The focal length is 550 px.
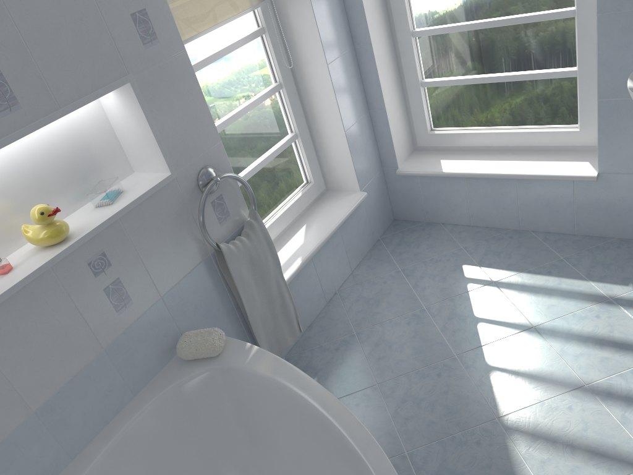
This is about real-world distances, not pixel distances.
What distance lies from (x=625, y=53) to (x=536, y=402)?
1.33 metres

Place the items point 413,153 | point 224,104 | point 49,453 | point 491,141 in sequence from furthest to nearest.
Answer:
point 413,153
point 491,141
point 224,104
point 49,453

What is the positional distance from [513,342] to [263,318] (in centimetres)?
99

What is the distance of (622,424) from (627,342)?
367mm

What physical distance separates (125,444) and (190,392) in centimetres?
25

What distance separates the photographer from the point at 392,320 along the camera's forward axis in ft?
8.03

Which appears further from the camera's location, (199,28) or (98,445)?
(199,28)

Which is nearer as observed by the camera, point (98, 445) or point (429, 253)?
point (98, 445)

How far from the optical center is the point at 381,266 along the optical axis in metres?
2.81

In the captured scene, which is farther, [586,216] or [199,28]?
[586,216]

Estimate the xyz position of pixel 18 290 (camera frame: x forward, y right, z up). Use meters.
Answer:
(1.46, -0.79, -0.14)

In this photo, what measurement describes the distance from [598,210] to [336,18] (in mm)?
1474

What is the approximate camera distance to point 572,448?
1.72 meters

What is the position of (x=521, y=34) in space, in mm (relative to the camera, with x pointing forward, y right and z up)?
(2416, 903, 895)

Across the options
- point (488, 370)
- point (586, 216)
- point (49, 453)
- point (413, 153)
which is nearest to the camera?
point (49, 453)

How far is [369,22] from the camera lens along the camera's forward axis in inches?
101

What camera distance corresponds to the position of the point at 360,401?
211cm

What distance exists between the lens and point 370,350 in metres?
2.33

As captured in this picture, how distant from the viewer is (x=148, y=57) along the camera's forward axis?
1.72 m

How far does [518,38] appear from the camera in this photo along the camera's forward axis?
243cm

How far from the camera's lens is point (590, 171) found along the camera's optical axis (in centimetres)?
240

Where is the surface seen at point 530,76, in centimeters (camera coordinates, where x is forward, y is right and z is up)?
(249, 97, 73)

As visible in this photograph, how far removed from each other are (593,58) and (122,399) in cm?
226
